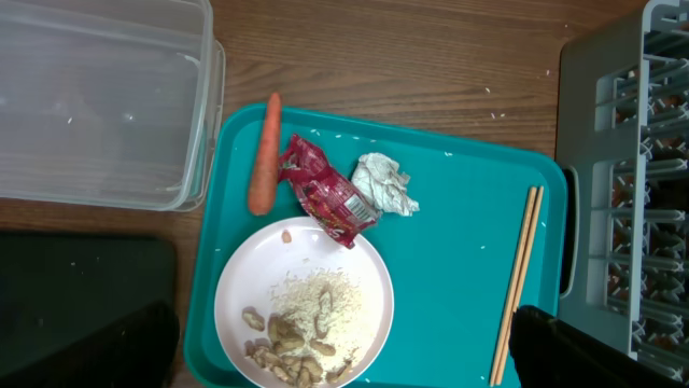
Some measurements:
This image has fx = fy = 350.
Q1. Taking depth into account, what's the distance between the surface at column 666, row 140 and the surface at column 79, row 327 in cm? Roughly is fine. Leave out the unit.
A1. 69

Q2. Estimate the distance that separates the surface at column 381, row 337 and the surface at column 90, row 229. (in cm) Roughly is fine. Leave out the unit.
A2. 33

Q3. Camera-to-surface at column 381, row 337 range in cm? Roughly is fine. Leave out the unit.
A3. 38

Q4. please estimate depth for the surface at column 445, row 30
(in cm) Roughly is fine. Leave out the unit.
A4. 43

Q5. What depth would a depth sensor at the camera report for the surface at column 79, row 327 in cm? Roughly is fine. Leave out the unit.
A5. 34

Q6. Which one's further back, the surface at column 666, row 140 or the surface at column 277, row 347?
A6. surface at column 666, row 140

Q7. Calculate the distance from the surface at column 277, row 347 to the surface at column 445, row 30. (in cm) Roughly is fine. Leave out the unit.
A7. 41

